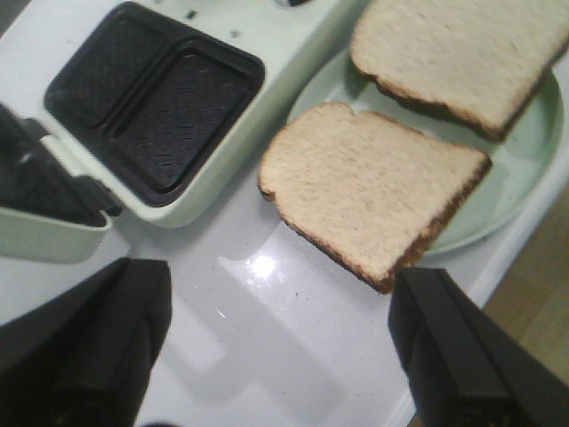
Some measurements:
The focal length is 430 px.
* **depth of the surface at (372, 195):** 288 mm
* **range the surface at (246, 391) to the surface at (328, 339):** 68 mm
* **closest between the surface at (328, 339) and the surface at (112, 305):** the surface at (112, 305)
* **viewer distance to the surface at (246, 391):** 299 mm
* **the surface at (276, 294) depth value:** 317 mm
